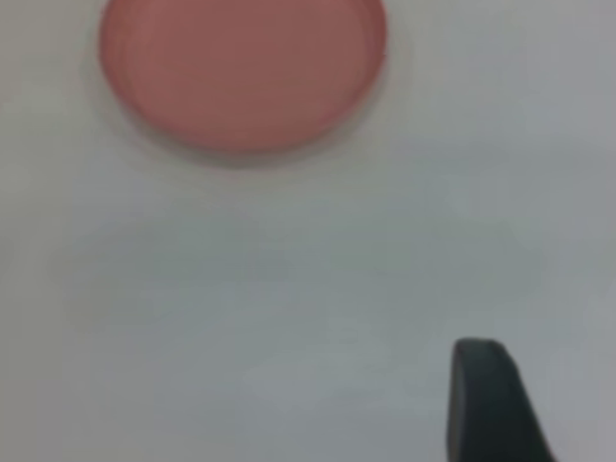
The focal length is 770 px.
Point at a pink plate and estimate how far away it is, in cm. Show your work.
Position in the image: (243, 37)
Edge pixels: (100, 39), (385, 39)
Span in the image = 385 − 100 = 285 px
True span ≈ 20.1 cm
Depth = focal length × true span ÷ span in the image = 770 × 20.1 ÷ 285 = 54.3 cm
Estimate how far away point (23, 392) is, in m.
0.446
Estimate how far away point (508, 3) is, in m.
0.576
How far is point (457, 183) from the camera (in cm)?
50.3
